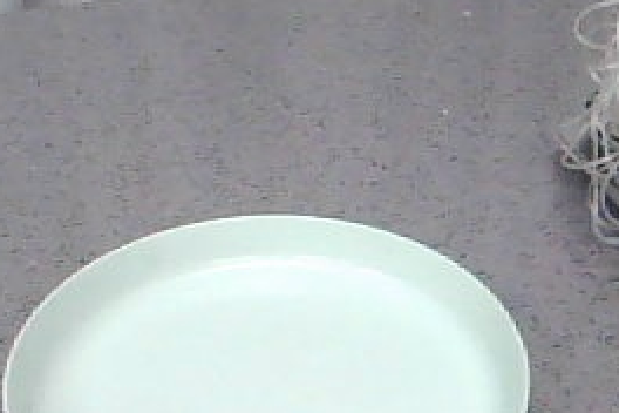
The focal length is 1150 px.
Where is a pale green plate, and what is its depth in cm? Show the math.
Position in the image: (268, 386)
Edges: (3, 394), (528, 394)
Size in the image = 528 - 3 = 525 px
Actual size: about 18.0 cm
Distance from the camera = focal length * actual size / size in the image = 1150 * 18.0 / 525 = 39.4 cm
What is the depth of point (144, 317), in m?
0.449
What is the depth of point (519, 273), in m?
0.480
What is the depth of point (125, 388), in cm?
41.9
